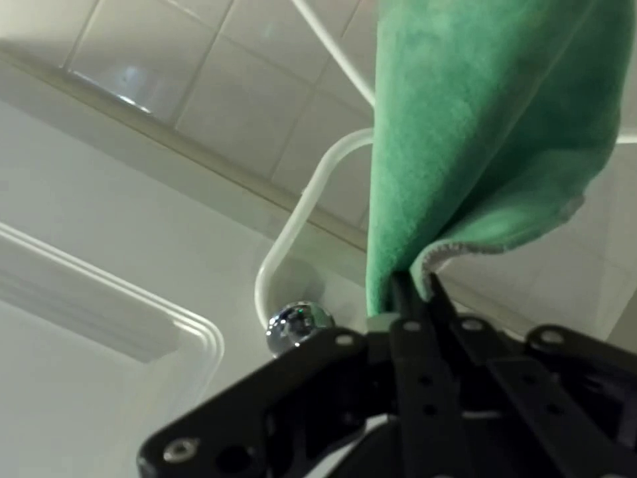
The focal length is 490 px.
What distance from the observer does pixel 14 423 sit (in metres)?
0.49

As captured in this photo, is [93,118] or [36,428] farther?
[36,428]

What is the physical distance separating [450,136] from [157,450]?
117mm

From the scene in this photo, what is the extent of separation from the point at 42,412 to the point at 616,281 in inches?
25.57

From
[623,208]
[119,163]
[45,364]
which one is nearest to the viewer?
[119,163]

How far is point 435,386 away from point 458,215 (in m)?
0.08

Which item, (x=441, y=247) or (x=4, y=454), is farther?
(x=4, y=454)

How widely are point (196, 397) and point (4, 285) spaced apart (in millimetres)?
201

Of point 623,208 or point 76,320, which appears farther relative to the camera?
point 623,208

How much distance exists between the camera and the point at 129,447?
499 millimetres

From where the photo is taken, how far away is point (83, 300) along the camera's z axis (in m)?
0.45

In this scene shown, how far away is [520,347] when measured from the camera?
120 mm

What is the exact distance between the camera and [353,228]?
53.2 centimetres

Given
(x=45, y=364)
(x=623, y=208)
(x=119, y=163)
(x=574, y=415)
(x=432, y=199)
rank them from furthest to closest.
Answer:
(x=623, y=208), (x=45, y=364), (x=119, y=163), (x=432, y=199), (x=574, y=415)

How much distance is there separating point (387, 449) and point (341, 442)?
0.111ft

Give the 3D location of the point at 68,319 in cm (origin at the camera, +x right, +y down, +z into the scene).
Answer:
(-23.4, 7.5, 46.0)

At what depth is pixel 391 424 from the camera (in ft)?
0.31

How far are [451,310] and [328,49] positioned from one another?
16.59 inches

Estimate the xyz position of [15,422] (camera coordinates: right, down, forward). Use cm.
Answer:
(-29.9, 18.1, 48.7)

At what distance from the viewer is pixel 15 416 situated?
0.49 metres

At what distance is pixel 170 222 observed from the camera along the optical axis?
1.478 feet

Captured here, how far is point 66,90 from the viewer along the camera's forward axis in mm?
474

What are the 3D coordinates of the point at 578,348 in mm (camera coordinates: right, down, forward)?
(61, 26, 113)
